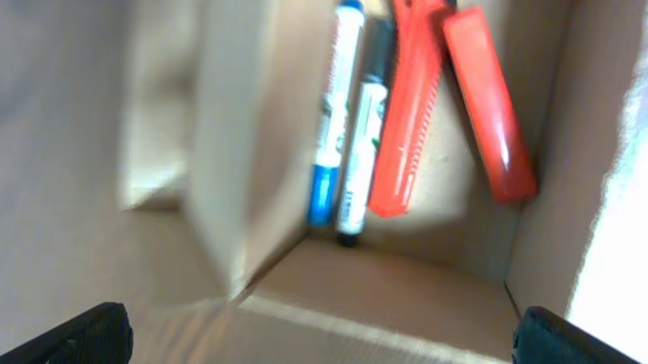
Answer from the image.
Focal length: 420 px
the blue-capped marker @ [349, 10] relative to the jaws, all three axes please Right by 1.7 centimetres / up by 5.3 centimetres / forward by 19.5 centimetres.
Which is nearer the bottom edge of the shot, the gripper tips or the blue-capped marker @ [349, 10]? The gripper tips.
